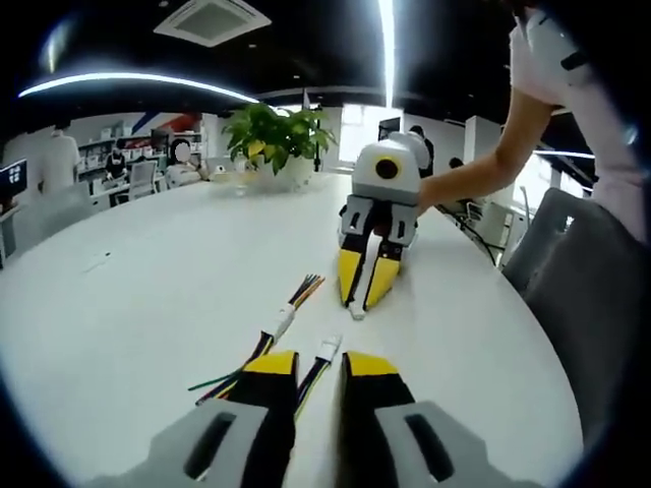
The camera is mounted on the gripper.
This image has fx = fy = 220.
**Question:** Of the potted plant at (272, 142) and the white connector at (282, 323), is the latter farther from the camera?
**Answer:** No

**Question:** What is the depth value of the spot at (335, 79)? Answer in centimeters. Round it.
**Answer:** 363 centimeters

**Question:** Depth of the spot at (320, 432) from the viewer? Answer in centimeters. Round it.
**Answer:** 8 centimeters

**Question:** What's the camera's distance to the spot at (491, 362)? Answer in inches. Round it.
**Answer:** 4 inches

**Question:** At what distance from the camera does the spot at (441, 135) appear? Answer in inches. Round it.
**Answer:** 169 inches

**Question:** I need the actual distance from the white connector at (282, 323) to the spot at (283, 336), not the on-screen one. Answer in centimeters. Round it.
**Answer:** 1 centimeter

